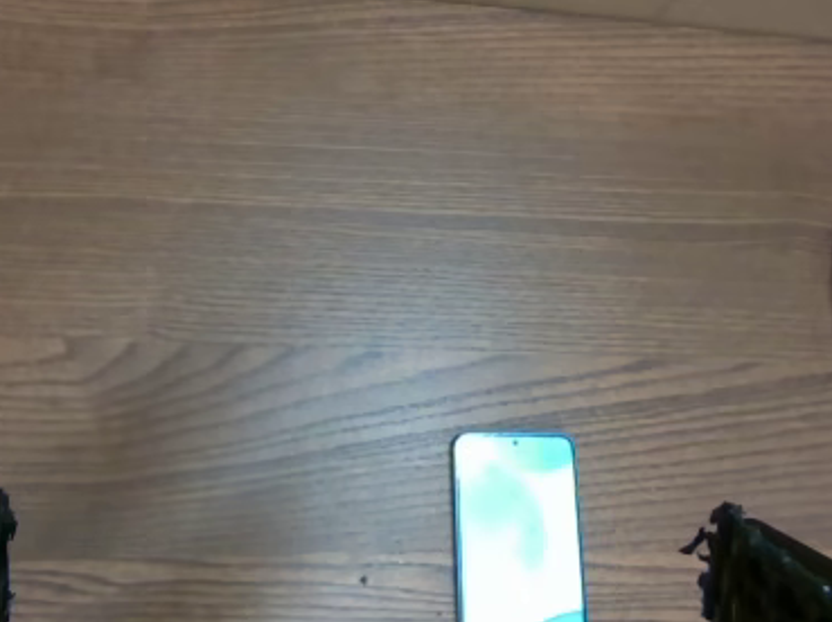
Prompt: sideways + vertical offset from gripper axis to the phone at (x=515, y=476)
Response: 8.9 cm to the right / 22.0 cm down.

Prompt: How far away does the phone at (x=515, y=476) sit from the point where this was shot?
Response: 43.7 cm.

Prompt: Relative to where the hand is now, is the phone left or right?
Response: Right.

